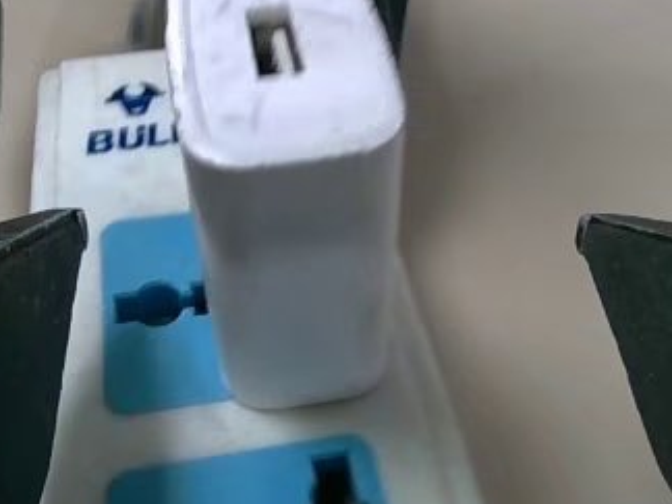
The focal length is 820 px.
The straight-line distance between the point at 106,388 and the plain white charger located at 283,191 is 0.05 meters.
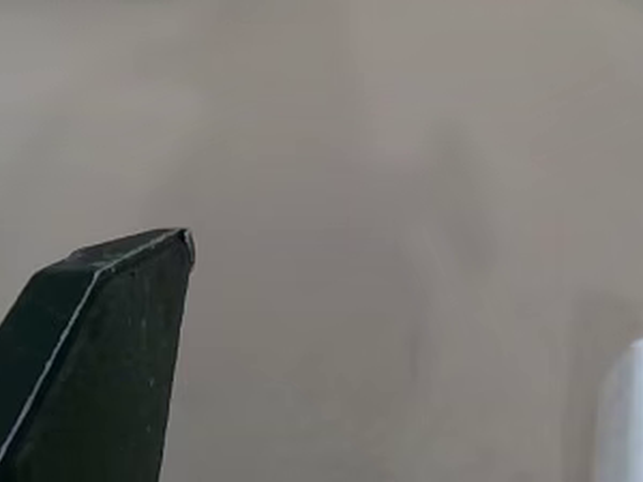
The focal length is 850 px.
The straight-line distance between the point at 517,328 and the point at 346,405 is 0.06 meters.
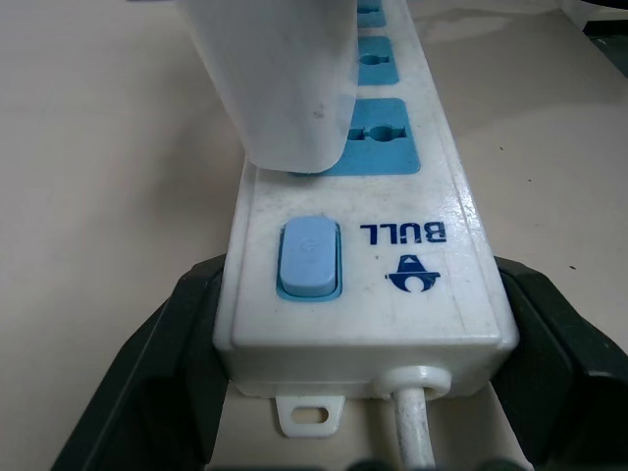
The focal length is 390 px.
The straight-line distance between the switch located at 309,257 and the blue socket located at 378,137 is 0.05 meters.
